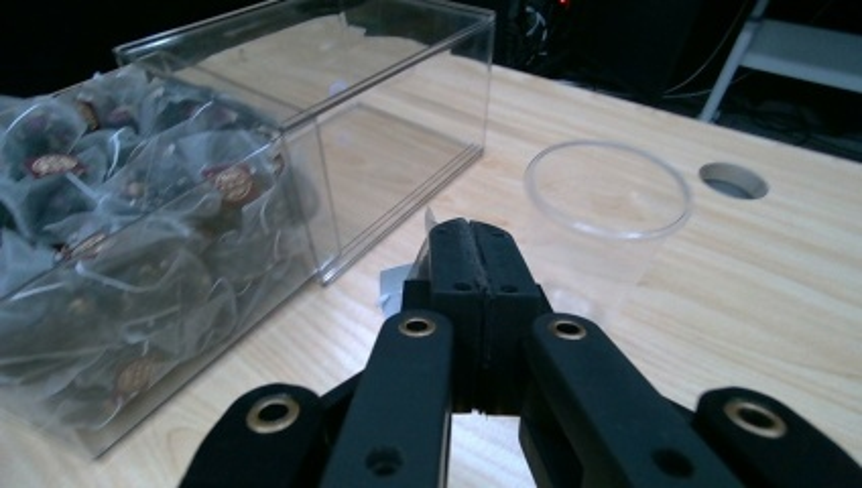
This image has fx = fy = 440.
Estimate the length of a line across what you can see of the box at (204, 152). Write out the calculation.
Physical size ≈ 17.8 cm
Endpoints: (123, 45), (304, 285)
Size in the image = √((304 - 123)² + (285 - 45)²) = 301 px
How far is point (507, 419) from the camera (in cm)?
21.3
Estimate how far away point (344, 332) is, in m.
0.25
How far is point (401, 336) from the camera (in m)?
0.07
